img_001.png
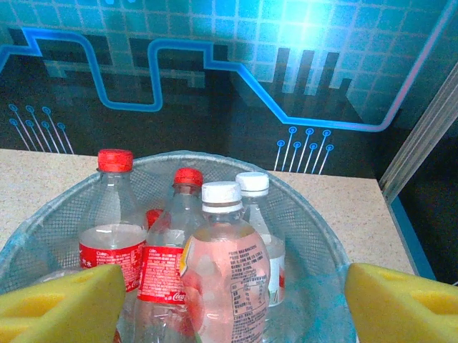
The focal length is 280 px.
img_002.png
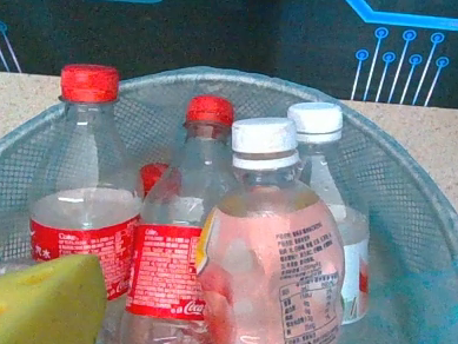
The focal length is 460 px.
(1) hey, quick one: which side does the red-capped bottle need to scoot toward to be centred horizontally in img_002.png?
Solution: right
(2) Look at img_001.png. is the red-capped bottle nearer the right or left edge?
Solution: left
